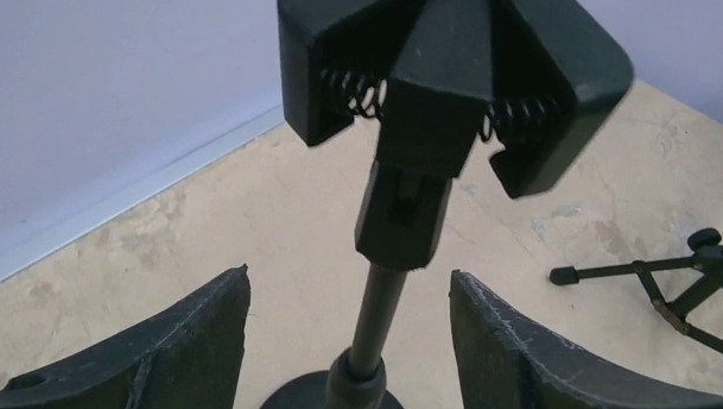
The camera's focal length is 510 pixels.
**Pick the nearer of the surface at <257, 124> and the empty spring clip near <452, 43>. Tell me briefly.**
I'd say the empty spring clip near <452, 43>.

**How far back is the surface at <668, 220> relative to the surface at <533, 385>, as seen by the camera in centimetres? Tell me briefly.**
About 41 cm.

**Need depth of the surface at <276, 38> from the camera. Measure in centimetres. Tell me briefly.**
47 cm from the camera.

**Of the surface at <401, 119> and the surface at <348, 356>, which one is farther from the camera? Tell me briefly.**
I'd go with the surface at <348, 356>.

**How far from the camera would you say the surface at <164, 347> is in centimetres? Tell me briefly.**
9 cm, roughly.

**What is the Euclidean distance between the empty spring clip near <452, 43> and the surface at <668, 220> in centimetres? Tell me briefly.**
~49 cm

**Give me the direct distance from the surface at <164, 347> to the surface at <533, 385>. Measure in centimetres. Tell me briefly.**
Somewhere around 6 cm.

